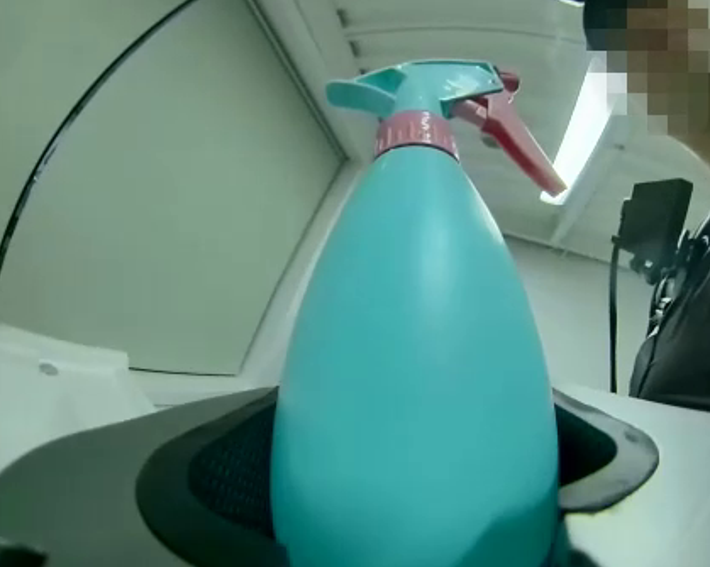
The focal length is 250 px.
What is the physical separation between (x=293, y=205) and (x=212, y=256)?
784 mm

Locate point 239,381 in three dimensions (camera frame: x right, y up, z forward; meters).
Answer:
(-0.968, -0.816, 2.068)

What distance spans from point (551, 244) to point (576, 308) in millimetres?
748

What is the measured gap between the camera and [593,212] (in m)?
1.686

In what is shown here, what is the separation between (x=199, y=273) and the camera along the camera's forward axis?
5.281 ft

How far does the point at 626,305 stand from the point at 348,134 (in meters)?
3.359

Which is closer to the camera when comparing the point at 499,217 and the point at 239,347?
the point at 239,347

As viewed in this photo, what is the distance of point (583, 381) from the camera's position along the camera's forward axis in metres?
1.863

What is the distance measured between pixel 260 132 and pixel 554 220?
9.456 feet

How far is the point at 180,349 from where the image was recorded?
1.626 m

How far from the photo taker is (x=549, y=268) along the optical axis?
7.484 feet

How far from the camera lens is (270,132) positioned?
1.652 meters

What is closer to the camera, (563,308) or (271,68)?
(271,68)

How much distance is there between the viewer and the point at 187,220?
143.1 centimetres

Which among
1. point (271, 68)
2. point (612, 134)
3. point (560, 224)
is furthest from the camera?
point (560, 224)

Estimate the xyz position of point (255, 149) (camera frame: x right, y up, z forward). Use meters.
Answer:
(-0.714, 0.897, 1.616)

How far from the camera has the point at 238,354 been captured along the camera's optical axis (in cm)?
208.7

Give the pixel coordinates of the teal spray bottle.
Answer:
(416, 403)
